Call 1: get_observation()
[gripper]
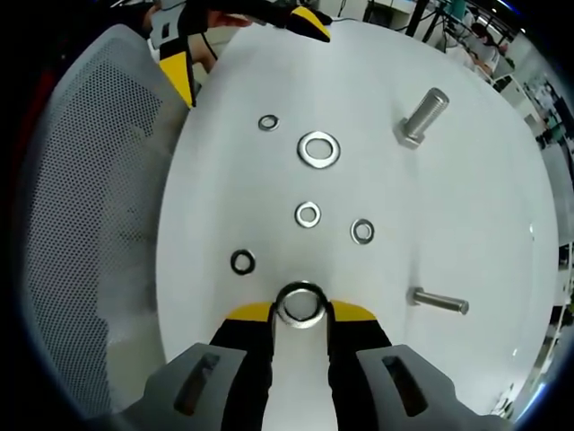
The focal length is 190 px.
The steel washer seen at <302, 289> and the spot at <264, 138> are 12.5 cm apart.
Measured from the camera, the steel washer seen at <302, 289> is 12.4 cm away.
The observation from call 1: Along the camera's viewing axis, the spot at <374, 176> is 14.5 cm out.
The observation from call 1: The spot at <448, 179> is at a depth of 14.5 cm.
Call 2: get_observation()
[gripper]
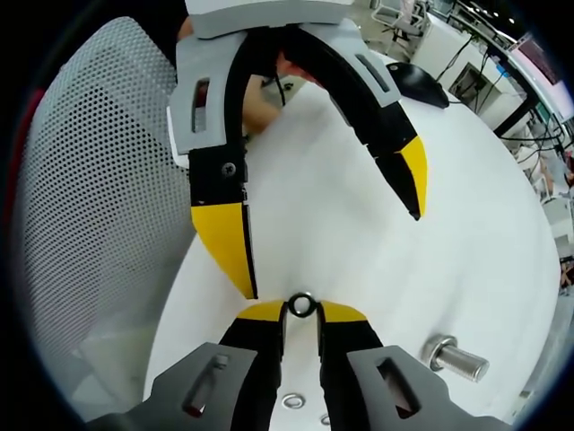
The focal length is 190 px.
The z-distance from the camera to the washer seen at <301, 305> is 12.1 cm.
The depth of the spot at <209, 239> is 6.7 cm.
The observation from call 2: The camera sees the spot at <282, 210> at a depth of 13.7 cm.
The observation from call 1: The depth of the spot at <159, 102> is 15.2 cm.
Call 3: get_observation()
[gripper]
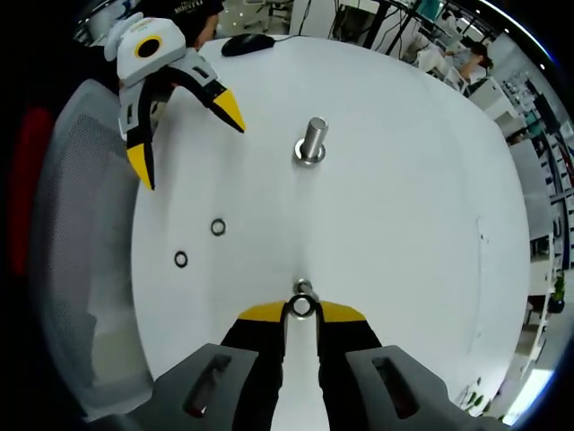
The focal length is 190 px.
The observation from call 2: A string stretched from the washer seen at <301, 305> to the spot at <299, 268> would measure 2.7 cm.
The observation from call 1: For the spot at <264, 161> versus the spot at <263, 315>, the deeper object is the spot at <264, 161>.
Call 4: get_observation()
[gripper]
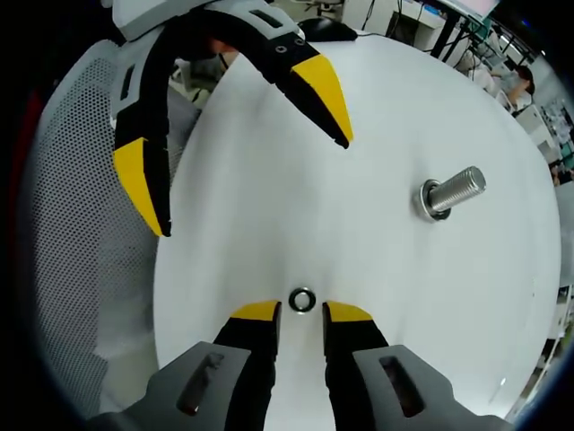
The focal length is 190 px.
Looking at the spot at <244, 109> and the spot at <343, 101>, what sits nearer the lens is the spot at <343, 101>.
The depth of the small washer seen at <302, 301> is 12.5 cm.
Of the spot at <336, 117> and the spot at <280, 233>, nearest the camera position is the spot at <336, 117>.
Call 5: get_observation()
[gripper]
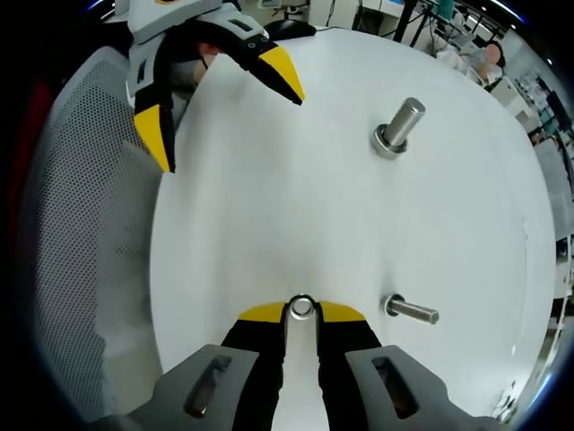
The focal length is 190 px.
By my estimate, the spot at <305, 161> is 16.3 cm from the camera.
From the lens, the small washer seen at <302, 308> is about 12.9 cm away.
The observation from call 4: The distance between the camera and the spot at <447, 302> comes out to 11.9 cm.
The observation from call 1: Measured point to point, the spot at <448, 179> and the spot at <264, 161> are 18.5 cm apart.
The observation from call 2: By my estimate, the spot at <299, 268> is 12.8 cm from the camera.
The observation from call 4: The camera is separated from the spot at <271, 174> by 14.6 cm.
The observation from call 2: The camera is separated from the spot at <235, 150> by 6.3 cm.
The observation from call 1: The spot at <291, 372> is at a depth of 11.5 cm.
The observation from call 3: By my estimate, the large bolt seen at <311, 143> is 17.9 cm from the camera.
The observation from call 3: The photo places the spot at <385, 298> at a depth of 19.9 cm.
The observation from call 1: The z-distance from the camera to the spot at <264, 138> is 15.2 cm.
